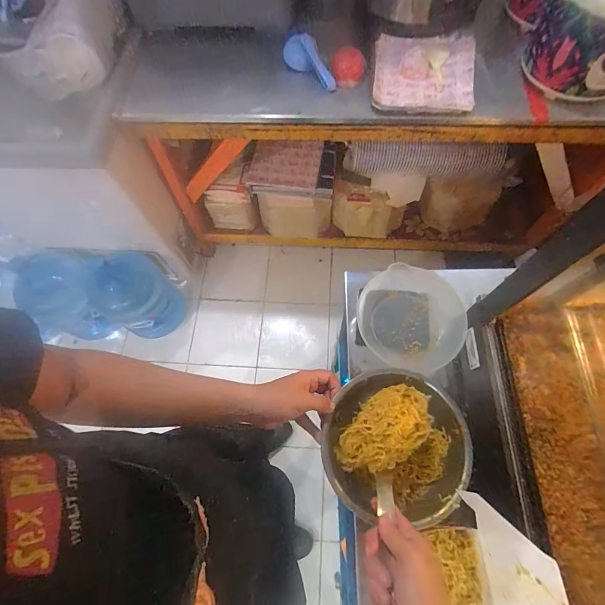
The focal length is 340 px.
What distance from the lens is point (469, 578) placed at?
1.453ft

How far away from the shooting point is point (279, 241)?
56.14 inches

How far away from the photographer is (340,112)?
851mm

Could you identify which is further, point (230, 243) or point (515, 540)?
point (230, 243)

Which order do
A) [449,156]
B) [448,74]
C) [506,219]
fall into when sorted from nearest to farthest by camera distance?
[448,74], [449,156], [506,219]

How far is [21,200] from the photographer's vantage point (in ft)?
3.87

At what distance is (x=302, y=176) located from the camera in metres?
1.19

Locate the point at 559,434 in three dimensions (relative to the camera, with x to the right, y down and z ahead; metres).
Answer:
(0.308, 0.158, 0.410)

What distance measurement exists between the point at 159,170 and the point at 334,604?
4.887 feet

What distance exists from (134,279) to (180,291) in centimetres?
31.3

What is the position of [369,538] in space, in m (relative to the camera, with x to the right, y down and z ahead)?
(0.074, 0.260, 0.377)

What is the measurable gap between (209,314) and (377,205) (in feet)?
2.79

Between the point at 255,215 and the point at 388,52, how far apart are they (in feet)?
2.14

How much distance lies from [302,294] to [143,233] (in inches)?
26.92

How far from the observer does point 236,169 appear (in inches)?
46.82

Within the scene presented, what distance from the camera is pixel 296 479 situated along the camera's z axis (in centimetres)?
123.0

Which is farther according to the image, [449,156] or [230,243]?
[230,243]

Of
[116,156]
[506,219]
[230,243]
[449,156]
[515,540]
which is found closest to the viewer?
[515,540]

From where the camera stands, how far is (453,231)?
1328 mm

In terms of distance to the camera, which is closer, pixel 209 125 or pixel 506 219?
pixel 209 125

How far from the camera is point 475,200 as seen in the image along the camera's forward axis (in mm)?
1238

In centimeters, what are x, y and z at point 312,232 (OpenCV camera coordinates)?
(3.9, -27.7, 135.6)

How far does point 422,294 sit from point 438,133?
20.29 inches
